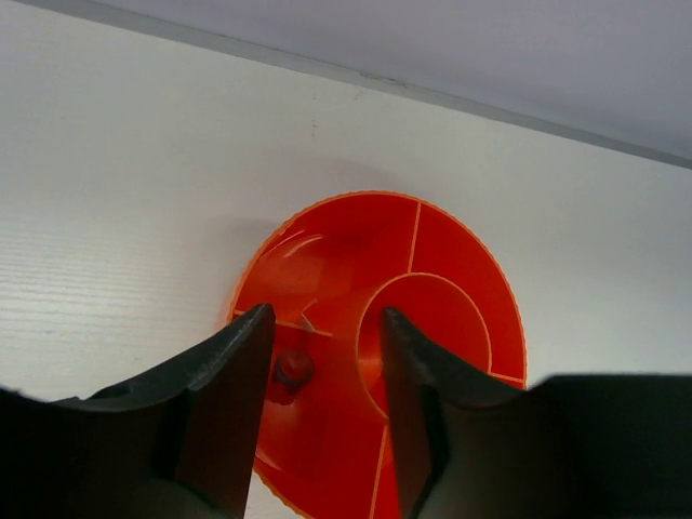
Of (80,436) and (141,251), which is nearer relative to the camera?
(80,436)

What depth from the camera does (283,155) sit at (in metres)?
0.28

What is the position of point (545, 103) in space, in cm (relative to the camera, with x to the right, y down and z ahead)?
(18.6, -14.8, 38.2)

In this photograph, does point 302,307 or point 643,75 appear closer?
point 302,307

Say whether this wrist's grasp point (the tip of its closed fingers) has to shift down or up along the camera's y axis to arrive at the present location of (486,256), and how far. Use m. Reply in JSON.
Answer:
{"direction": "up", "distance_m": 0.022}

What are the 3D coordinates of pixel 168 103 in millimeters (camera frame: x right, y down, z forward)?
(-108, -101, 261)

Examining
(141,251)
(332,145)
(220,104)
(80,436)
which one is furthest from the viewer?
(332,145)

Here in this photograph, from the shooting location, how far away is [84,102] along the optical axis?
0.24 m

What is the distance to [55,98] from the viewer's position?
0.778ft

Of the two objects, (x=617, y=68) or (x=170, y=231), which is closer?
(x=170, y=231)

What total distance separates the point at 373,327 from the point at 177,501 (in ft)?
0.39

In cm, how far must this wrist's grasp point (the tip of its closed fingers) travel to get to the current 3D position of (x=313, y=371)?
5.2

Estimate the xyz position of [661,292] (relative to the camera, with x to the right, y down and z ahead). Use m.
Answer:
(0.313, 0.026, 0.409)

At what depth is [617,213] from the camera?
0.41 metres

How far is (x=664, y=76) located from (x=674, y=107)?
6.3 centimetres

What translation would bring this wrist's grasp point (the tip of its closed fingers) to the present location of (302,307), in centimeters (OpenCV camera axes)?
(-1.9, 0.8, 10.9)

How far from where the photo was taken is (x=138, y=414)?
2.11 inches

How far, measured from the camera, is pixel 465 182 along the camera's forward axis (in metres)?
0.34

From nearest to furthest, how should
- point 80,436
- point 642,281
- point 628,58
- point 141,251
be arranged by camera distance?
point 80,436 < point 141,251 < point 628,58 < point 642,281

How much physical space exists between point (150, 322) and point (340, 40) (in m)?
0.23

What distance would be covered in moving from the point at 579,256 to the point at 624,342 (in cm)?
8.7

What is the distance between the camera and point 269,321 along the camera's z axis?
0.482 ft

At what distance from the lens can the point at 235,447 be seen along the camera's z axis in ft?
0.33

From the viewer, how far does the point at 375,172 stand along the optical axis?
30.9 centimetres

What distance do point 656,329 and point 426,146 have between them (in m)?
0.28

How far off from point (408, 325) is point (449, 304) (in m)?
0.07

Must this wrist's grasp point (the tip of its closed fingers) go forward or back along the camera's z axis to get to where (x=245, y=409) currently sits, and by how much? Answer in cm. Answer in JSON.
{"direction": "back", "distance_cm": 3.8}
